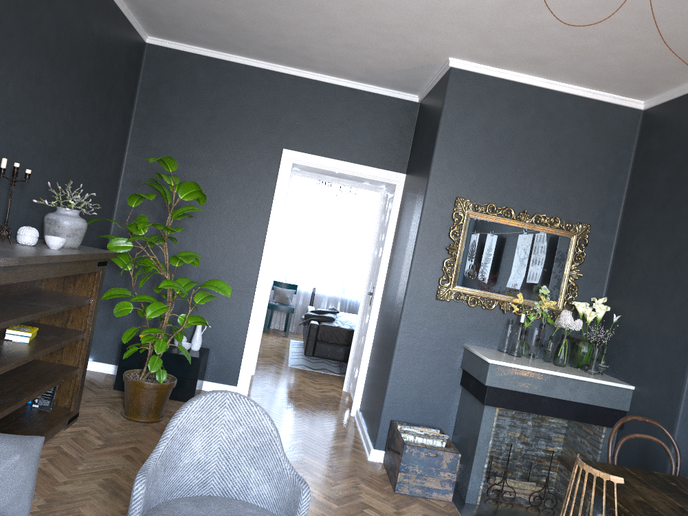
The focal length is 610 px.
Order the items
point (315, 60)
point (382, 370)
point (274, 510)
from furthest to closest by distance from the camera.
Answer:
point (315, 60) → point (382, 370) → point (274, 510)

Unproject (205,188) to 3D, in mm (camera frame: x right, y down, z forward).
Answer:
(-1246, -623, 5478)

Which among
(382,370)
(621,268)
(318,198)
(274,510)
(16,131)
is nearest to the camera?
(274,510)

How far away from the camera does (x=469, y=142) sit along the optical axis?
4496 millimetres

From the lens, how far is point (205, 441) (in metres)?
2.42

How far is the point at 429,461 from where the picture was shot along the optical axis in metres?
3.92

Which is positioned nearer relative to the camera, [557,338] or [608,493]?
[608,493]

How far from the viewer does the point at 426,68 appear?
15.7ft

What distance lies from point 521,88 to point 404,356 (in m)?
2.15

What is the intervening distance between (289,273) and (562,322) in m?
6.34

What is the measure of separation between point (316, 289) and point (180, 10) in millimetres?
6101

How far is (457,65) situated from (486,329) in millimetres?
1950

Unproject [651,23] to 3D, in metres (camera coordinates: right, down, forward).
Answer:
(1.66, -1.27, 3.31)

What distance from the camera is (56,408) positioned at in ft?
13.1

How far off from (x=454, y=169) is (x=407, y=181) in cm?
93

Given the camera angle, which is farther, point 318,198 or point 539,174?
point 318,198

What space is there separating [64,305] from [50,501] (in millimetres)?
1113

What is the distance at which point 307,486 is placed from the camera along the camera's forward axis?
7.56 feet

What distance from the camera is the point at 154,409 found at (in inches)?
171

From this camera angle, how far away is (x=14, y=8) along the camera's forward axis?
10.3 ft

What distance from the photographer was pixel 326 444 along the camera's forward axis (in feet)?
15.2

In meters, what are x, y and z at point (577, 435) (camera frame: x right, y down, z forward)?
(1.68, 1.28, 4.37)

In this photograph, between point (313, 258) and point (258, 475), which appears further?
point (313, 258)
